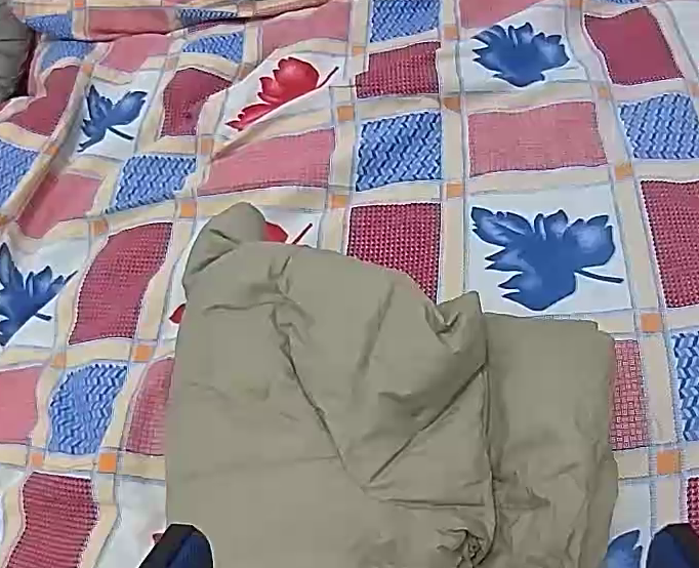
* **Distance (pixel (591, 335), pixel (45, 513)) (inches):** 20.0
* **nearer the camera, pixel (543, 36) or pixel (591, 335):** pixel (591, 335)
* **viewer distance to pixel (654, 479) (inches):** 16.4
